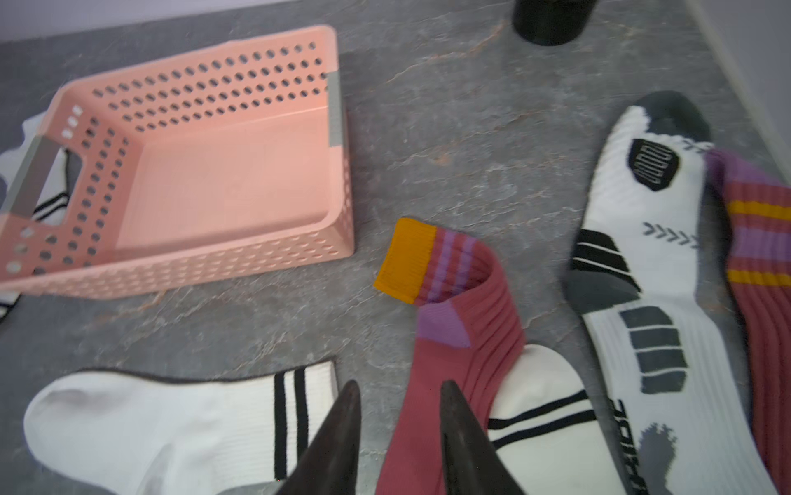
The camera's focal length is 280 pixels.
Taken left-right from the claw, the maroon sock located at (462, 333) is located 5 centimeters to the right.
The picture puts the maroon sock located at (462, 333) at a depth of 22 centimeters.
